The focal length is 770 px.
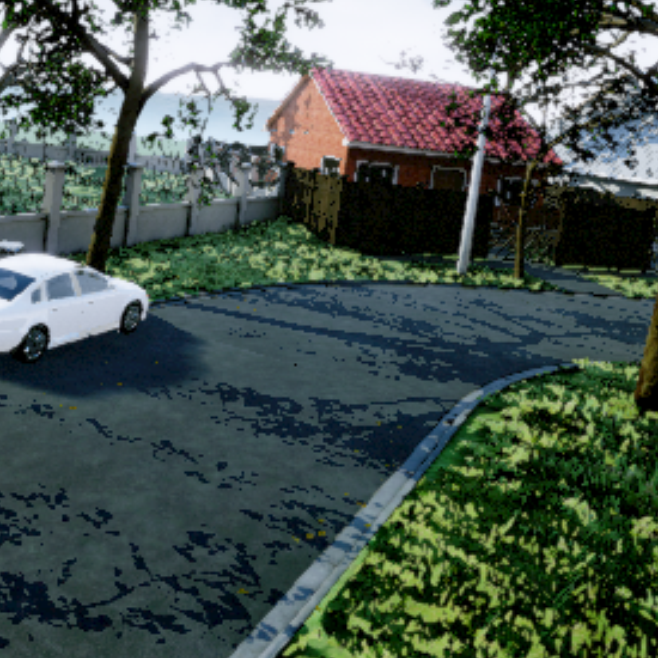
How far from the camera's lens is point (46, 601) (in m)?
6.98

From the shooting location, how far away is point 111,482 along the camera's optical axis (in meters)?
9.18

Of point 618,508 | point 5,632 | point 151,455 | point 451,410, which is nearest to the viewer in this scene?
point 5,632

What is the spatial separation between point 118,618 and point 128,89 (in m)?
13.3

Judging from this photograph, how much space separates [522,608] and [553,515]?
7.52ft

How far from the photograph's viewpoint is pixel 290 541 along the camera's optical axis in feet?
29.2

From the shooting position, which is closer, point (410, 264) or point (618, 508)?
point (618, 508)

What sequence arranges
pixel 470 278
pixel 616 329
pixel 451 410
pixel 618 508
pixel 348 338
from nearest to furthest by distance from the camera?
pixel 618 508, pixel 451 410, pixel 348 338, pixel 616 329, pixel 470 278

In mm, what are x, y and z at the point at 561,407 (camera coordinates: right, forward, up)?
(3732, 14731, -1150)

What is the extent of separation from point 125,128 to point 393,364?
7.98 metres

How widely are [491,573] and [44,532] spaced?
4615mm

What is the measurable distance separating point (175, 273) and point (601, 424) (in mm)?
10339

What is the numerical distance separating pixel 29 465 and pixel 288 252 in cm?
1816

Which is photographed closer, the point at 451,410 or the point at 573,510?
the point at 573,510

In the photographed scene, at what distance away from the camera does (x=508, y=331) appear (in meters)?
20.4

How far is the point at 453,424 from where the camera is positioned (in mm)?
13239

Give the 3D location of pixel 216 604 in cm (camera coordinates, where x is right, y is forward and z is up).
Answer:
(-110, 759, -244)

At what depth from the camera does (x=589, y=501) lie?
1122 cm

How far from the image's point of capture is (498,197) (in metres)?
36.9

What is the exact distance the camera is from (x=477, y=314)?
21643 mm

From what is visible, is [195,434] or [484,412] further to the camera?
[484,412]

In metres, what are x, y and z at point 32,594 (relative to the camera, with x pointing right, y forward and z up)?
(-2.66, 7.02, -2.33)

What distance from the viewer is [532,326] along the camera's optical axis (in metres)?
21.3
